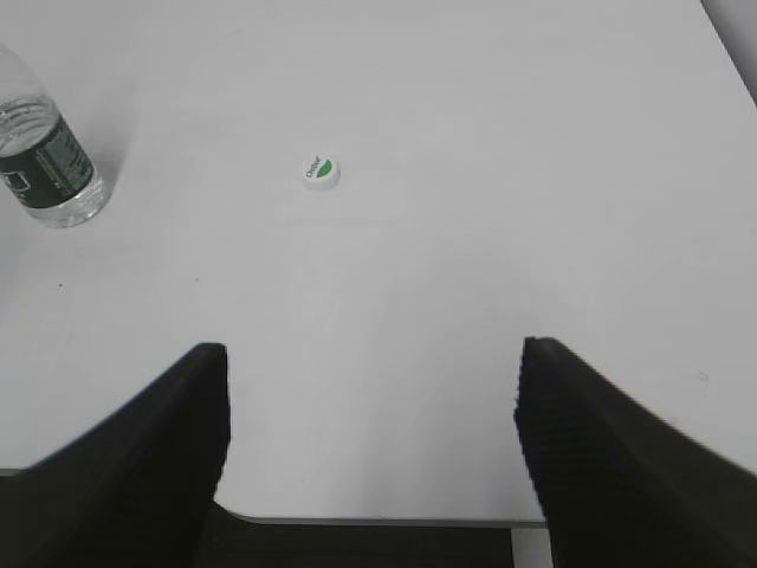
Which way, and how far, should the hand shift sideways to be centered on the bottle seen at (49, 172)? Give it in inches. left by 8.8 in
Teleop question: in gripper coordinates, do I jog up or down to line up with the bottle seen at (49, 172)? down
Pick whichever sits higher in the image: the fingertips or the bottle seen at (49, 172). the bottle seen at (49, 172)
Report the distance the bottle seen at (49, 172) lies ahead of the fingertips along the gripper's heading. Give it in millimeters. roughly 309 mm
